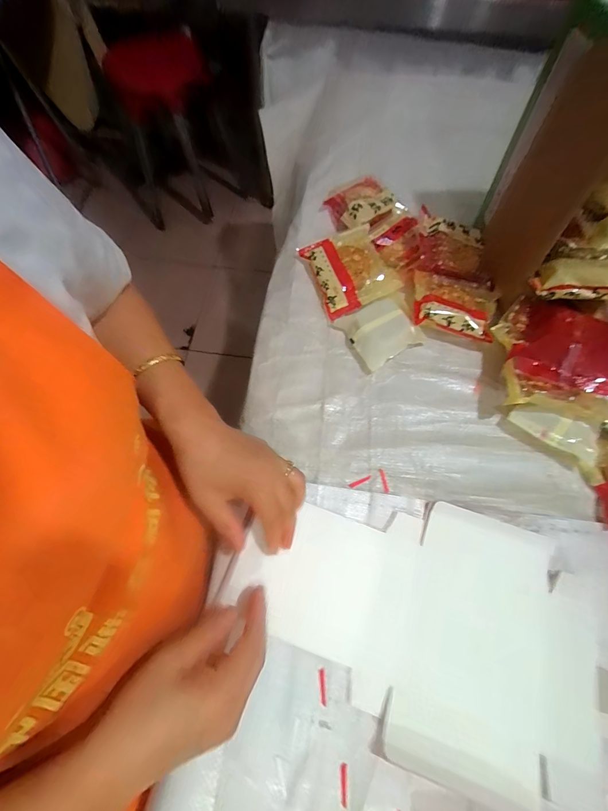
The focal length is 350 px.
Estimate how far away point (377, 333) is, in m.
0.460
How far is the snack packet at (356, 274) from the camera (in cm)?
51.2
